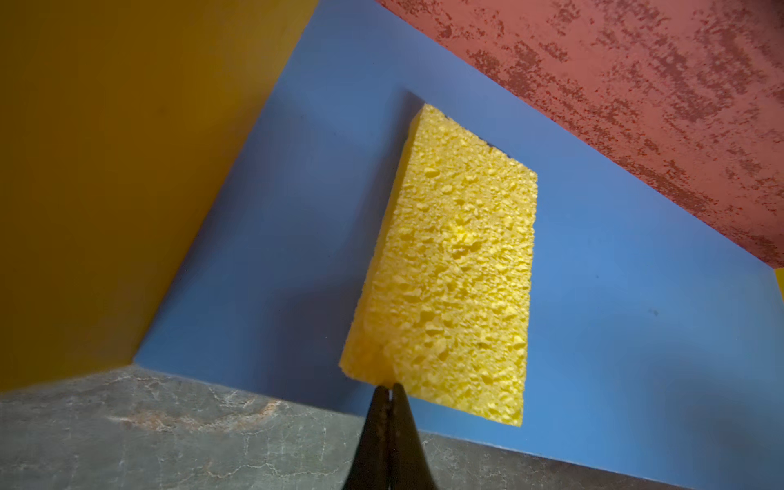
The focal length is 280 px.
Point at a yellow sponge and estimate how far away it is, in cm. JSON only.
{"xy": [439, 327], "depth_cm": 10.8}
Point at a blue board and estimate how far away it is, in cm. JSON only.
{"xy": [654, 386], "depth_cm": 16.9}
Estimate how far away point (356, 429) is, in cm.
23.4
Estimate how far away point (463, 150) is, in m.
0.137
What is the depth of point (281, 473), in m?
0.207
